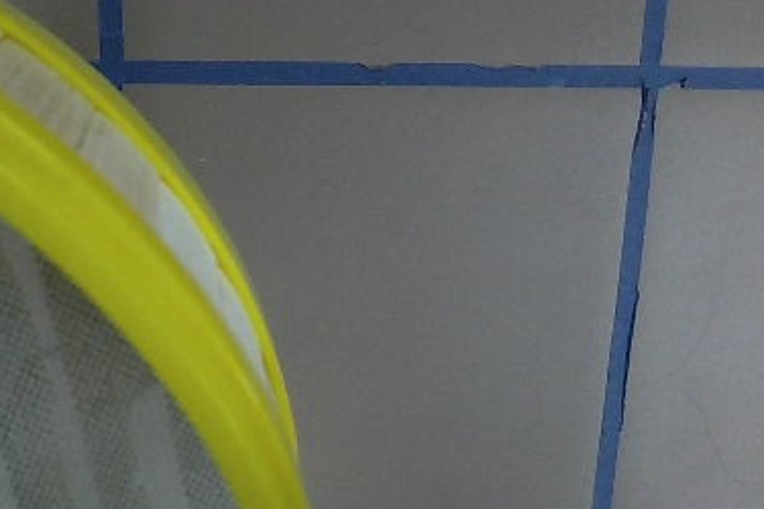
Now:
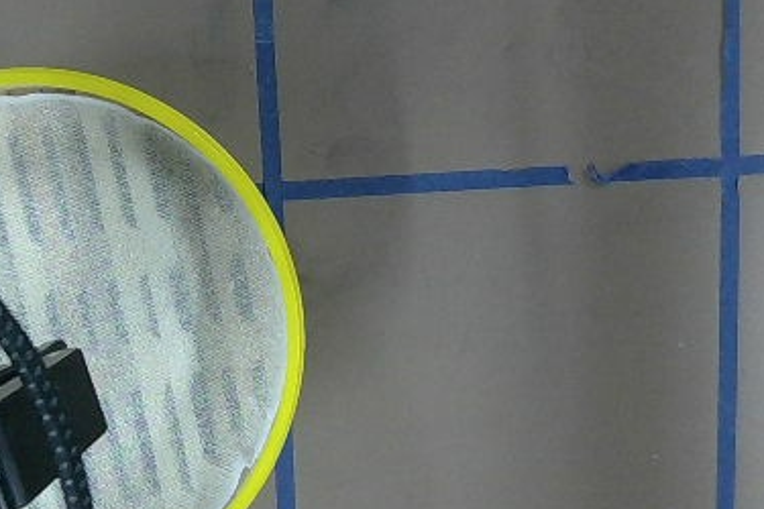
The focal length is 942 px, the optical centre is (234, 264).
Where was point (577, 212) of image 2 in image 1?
out of view
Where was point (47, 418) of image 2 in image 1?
moved
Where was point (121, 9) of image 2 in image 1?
out of view
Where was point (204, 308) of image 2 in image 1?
out of view
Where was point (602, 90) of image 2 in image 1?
out of view
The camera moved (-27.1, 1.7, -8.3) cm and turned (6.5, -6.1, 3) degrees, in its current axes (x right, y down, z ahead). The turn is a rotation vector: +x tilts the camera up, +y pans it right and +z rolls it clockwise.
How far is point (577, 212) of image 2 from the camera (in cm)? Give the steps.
In image 1: out of view, so can't triangulate
Depth ≈ 49.5 cm
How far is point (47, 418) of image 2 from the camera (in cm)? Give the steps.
In image 1: it moved, so can't triangulate
Depth ≈ 25.4 cm
